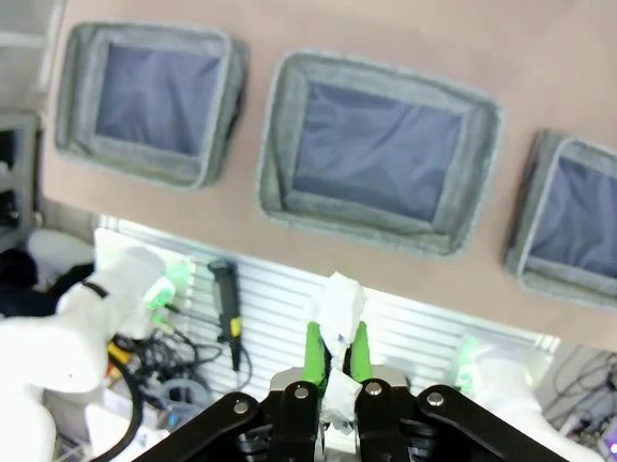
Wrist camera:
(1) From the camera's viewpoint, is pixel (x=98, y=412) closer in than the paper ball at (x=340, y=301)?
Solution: no
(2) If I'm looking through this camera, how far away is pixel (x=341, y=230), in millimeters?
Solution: 507 mm
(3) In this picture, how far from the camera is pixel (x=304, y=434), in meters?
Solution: 0.085 m
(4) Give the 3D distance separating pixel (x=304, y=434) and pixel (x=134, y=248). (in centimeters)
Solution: 81.1 cm
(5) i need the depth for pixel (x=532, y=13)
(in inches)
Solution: 17.4 in
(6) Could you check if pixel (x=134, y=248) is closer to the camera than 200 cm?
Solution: yes
